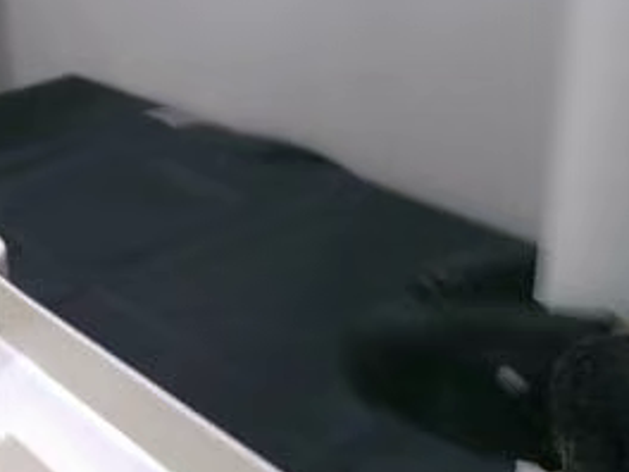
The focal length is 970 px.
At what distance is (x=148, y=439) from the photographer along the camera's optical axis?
1.131ft

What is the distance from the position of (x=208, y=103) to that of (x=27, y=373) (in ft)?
1.37

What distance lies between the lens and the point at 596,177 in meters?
0.17

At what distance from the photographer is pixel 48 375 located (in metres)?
0.40

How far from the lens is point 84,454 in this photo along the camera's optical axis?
0.35 metres

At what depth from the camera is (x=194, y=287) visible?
48.8cm

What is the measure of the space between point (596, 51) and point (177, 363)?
28.0 centimetres

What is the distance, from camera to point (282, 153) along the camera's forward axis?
0.68m

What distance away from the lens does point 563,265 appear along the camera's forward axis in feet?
0.58

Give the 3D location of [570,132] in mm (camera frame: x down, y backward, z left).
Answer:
(-17, -173, -43)

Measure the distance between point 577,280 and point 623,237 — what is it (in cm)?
1.1

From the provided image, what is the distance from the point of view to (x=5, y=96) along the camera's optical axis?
857mm

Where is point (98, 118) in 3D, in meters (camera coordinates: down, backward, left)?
(-0.097, -0.799, 0.179)

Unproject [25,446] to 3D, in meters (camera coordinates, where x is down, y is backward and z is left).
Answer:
(0.081, -0.357, 0.111)

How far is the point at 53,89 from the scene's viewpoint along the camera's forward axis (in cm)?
87.2
